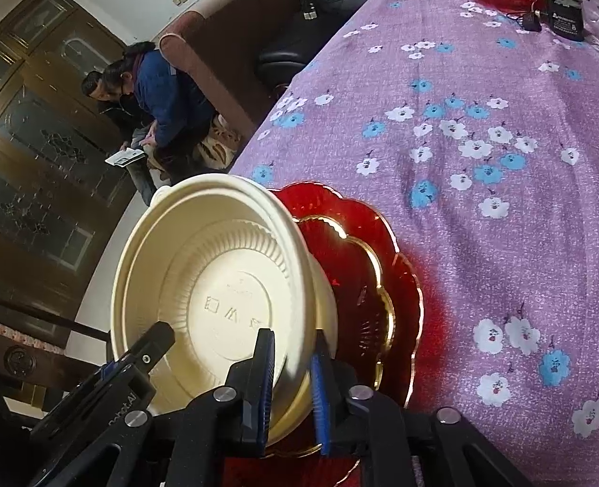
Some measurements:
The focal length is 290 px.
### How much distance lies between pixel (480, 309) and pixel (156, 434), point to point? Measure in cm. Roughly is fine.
16 centimetres.

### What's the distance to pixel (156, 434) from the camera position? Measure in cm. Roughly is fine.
6 centimetres.

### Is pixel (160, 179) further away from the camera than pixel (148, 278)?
Yes.

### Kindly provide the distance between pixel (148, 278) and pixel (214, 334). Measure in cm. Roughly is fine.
6 centimetres.

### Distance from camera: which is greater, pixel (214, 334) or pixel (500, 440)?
Pixel (214, 334).

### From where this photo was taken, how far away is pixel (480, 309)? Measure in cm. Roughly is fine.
14 centimetres.

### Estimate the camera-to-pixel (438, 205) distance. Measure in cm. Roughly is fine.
18 centimetres.

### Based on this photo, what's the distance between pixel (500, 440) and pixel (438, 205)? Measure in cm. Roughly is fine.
15 centimetres.

